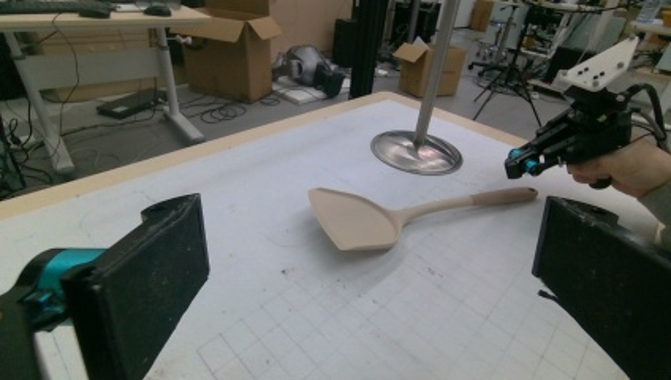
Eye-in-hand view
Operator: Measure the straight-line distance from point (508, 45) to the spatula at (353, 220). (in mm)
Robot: 4122 millimetres.
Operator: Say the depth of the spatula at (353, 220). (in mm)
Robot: 373 millimetres.
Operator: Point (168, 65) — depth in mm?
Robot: 1808 millimetres.
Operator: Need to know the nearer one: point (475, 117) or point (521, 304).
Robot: Point (521, 304).
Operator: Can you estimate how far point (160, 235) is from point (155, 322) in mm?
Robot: 18 millimetres.
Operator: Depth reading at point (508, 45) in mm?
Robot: 3690 millimetres.
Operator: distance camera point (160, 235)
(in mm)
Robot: 71 millimetres.
